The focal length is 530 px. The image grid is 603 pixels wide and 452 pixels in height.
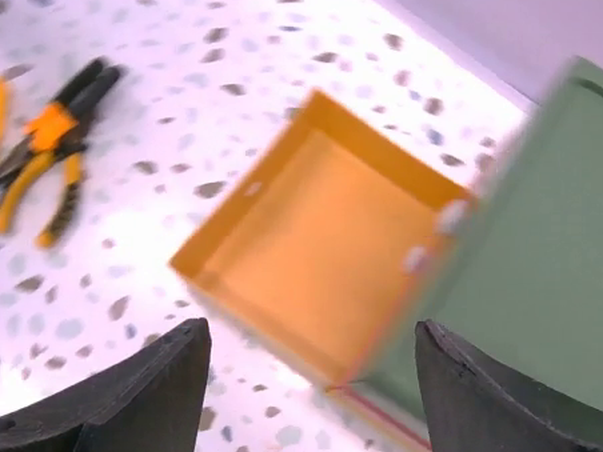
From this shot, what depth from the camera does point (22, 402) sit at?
0.392 m

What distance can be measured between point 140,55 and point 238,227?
191 mm

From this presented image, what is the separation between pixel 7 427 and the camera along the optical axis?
0.072 m

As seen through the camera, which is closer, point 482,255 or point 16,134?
point 482,255

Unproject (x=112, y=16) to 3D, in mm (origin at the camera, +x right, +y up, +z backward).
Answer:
(-177, 196, -510)

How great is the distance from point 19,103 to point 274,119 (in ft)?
0.738

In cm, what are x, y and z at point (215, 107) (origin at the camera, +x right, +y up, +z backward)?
(-7.7, 10.6, -48.3)

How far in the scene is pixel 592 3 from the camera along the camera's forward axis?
1.316ft

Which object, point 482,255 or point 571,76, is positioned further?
point 571,76

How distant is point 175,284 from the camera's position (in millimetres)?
428

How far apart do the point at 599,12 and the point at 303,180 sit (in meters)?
0.264

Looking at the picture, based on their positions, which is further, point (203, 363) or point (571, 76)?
point (571, 76)

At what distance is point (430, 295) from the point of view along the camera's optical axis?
207 mm

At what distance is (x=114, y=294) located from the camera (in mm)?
423

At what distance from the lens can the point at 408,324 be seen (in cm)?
20.3

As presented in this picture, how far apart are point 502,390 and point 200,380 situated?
77mm

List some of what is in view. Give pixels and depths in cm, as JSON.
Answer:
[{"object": "yellow drawer", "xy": [331, 251], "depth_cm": 44.1}]

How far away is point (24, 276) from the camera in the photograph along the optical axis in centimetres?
42.4
